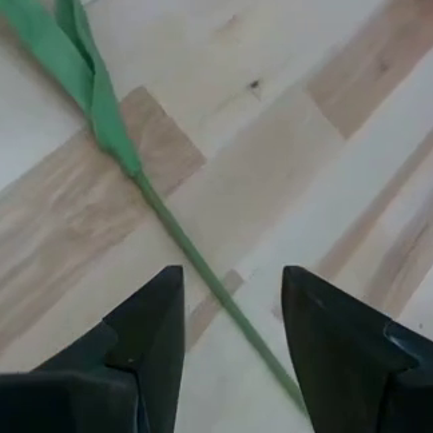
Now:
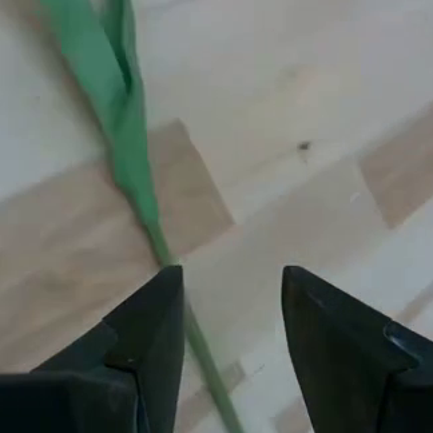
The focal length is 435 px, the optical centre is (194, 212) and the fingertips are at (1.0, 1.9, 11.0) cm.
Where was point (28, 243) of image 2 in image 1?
[45, 208]
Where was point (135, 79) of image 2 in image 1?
[97, 62]
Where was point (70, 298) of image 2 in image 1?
[87, 243]
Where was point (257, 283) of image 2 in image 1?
[236, 206]
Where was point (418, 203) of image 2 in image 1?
[369, 112]
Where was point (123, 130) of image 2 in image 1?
[97, 106]
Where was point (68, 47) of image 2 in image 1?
[37, 50]
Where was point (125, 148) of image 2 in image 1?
[102, 120]
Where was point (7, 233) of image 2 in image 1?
[26, 204]
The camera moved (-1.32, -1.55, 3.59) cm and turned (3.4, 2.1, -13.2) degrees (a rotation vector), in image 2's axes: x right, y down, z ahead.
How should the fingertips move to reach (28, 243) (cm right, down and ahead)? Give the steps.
In image 1: (45, 208)
Lens distortion: small
With the camera's turn undone = (45, 208) rotated by (-3.4, -2.1, 13.2) degrees = (29, 198)
Parallax in y = 198 - 243 = -45 px
Pixels from centre = 198 - 212 = -14 px
Depth = (focal length × move down - pixels from centre × move ahead) / parallax = (435 × (-1.55) - (-14) × 3.59) / (-45) = (-674.25 - (-50.26)) / (-45) = -623.99 / (-45) = 13.9 cm
Right of the camera = (x - centre x) × depth / focal length = (28 - 194) × 13.9 / 435 = -5.3 cm
Down from the camera = (y - centre y) × depth / focal length = (243 - 212) × 13.9 / 435 = 1.0 cm
Offset = (right, down, depth) - fingertips = (-5.3, 1.0, 13.9) - (1.0, 1.9, 11.0) = (-6.3, -0.9, 2.9) cm
Would the fingertips close on that exact spot? no
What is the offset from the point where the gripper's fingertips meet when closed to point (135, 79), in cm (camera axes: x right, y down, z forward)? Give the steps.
In image 1: (97, 62)
Lens distortion: small
With the camera's turn undone = (97, 62) rotated by (-3.4, -2.1, 13.2) degrees = (116, 70)
Parallax in x = 116 - 135 = -19 px
Pixels from centre = 116 - 194 = -78 px
Depth = (focal length × move right - pixels from centre × move ahead) / parallax = (435 × (-1.32) - (-78) × 3.59) / (-19) = (-574.2 - (-280.02)) / (-19) = -294.18 / (-19) = 15.5 cm
Right of the camera = (x - centre x) × depth / focal length = (135 - 194) × 15.5 / 435 = -2.1 cm
Down from the camera = (y - centre y) × depth / focal length = (79 - 212) × 15.5 / 435 = -4.7 cm
Offset = (right, down, depth) - fingertips = (-2.1, -4.7, 15.5) - (1.0, 1.9, 11.0) = (-3.1, -6.6, 4.5) cm
Would the fingertips close on that exact spot? no
